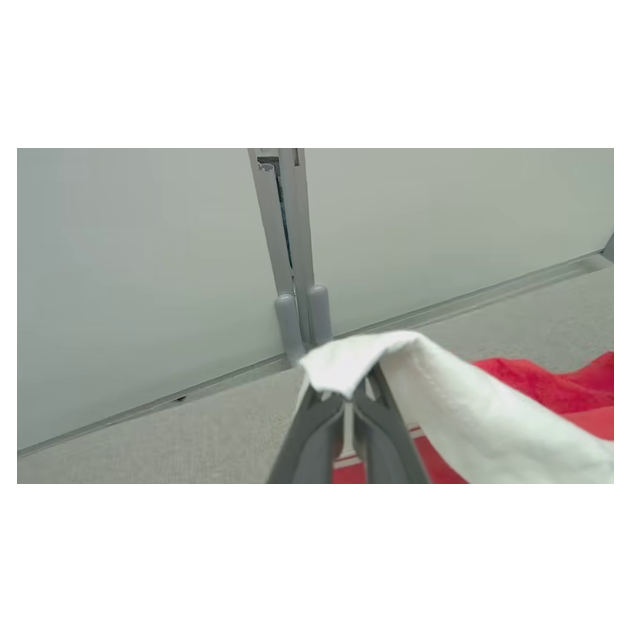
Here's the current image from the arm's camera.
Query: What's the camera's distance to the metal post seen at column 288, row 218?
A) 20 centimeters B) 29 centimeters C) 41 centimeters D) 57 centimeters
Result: D)
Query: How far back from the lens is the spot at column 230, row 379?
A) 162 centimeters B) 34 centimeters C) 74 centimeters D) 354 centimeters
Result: C)
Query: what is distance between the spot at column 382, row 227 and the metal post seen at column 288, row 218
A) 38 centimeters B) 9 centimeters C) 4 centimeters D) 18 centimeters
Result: D)
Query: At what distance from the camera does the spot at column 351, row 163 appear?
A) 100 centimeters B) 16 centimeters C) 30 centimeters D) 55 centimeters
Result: D)
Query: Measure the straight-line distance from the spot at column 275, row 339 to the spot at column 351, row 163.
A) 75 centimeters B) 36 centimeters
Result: B)
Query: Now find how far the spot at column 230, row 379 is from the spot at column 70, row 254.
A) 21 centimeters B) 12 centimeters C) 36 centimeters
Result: C)
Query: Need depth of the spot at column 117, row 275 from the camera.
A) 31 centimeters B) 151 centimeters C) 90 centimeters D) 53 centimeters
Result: D)
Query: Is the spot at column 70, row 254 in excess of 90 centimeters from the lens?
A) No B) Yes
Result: A)
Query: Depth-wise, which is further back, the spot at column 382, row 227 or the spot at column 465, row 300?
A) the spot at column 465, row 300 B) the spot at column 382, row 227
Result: A)
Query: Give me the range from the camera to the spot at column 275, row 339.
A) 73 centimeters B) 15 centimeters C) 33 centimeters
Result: A)
